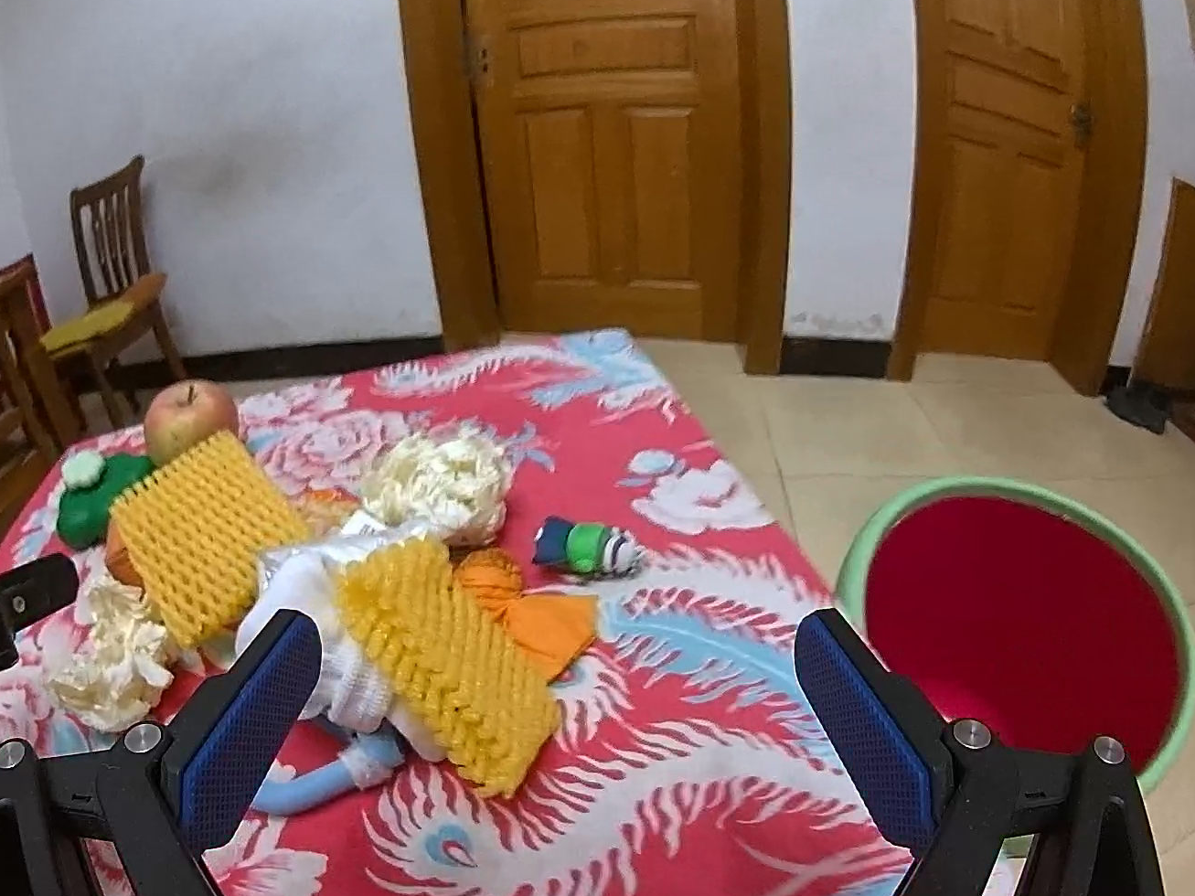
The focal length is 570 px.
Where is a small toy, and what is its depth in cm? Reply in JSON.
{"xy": [592, 549], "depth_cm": 24.1}
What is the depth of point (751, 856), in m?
0.137
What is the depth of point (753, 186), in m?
1.333
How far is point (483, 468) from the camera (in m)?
0.255
